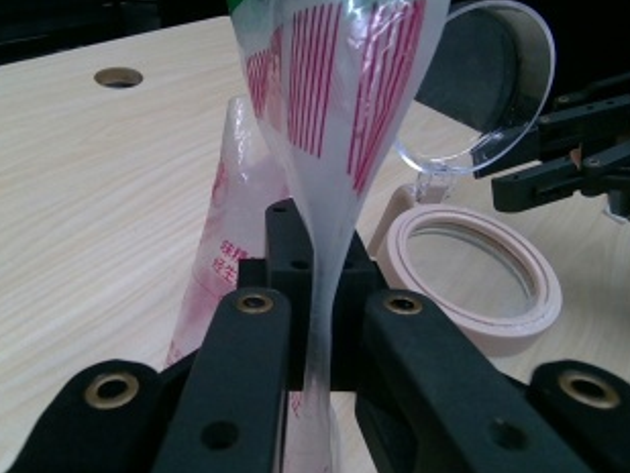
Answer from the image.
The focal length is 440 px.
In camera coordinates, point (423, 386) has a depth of 0.058 m.
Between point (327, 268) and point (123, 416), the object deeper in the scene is point (327, 268).
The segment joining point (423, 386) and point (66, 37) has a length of 1.325 m.
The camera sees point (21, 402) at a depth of 0.206 m.
